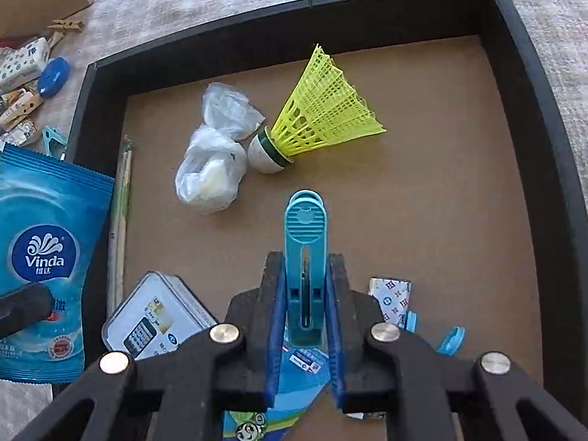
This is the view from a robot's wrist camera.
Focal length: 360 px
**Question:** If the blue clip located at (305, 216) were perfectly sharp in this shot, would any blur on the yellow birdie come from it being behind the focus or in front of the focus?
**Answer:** behind the focus

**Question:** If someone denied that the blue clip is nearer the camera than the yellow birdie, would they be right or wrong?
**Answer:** wrong

